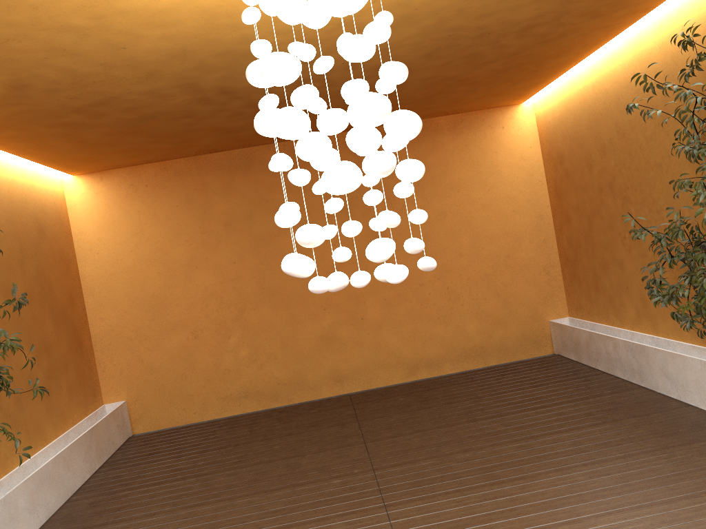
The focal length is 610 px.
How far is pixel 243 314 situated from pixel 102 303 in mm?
1576

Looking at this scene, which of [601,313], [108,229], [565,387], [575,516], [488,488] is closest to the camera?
[575,516]

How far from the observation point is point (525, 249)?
726 cm

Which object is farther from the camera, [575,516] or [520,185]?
[520,185]

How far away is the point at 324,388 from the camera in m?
7.10

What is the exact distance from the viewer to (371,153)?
207 centimetres

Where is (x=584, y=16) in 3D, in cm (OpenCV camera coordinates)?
(166, -178, 439)

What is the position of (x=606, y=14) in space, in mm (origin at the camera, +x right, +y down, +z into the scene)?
(1840, -1815, 4440)

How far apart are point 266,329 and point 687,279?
14.4 ft

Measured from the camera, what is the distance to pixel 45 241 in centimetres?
613

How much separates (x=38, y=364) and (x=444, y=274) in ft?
14.2

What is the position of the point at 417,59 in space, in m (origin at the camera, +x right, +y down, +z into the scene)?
(0.50, -1.59, 4.73)

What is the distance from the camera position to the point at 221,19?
3.34 metres

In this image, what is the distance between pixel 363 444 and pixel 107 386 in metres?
3.38

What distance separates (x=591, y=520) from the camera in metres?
3.22

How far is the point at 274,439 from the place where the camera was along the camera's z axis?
573cm

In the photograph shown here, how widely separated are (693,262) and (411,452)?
7.97 ft

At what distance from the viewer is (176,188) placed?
695cm

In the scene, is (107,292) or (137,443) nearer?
(137,443)

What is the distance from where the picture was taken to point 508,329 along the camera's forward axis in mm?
7256

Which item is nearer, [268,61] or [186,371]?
[268,61]

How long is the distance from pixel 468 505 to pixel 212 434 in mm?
3435

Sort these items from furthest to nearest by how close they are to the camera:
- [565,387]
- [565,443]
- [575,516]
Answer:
[565,387], [565,443], [575,516]
